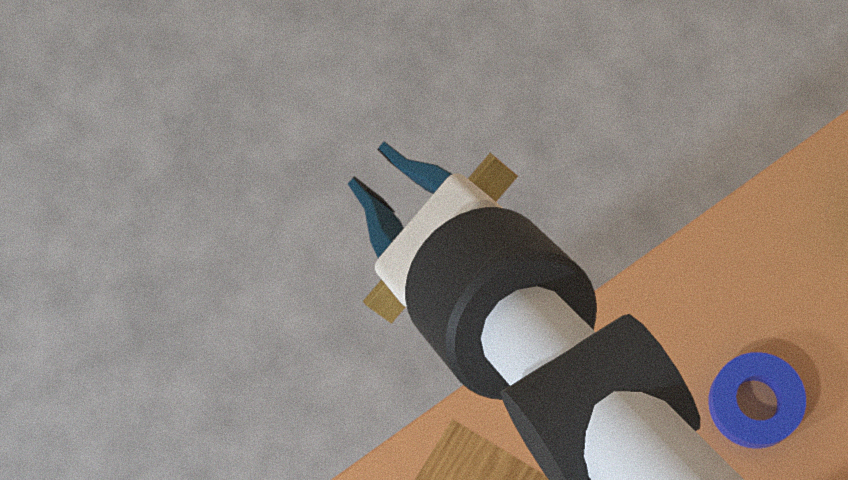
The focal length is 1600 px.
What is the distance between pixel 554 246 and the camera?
69.7 cm

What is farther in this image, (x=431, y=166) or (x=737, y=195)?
(x=737, y=195)

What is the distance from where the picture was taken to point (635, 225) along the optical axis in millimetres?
2058

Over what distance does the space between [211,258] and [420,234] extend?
4.403 ft

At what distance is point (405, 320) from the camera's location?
2.029 m

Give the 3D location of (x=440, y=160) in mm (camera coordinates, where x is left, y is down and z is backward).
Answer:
(-22, -104, -2089)

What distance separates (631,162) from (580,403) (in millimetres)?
1498

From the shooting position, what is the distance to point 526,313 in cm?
66.7

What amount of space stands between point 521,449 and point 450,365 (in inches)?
17.58

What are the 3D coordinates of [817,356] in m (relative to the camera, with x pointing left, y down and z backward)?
(-0.280, 0.083, -1.136)

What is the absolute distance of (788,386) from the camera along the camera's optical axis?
1.111 metres

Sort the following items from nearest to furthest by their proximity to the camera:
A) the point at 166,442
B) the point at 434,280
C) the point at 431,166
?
the point at 434,280
the point at 431,166
the point at 166,442

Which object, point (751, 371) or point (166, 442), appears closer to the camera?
point (751, 371)

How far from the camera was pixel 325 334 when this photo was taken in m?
2.026

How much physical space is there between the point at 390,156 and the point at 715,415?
39.7cm

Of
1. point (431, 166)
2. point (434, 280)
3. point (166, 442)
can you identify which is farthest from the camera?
point (166, 442)

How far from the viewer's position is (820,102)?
2.100 m

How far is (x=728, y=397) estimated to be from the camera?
1110 mm

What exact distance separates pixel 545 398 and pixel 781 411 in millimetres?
537

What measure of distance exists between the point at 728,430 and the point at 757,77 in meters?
1.091

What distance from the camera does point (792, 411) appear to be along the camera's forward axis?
1106mm

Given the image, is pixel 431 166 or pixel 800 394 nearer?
pixel 431 166

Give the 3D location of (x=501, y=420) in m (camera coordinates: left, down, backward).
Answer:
(-0.055, 0.127, -1.128)
